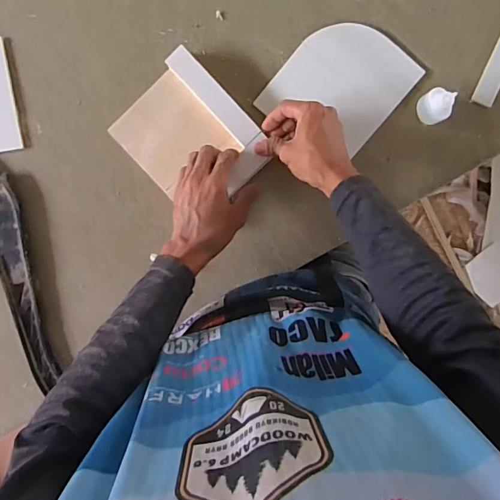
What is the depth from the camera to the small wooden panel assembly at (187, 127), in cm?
58.2
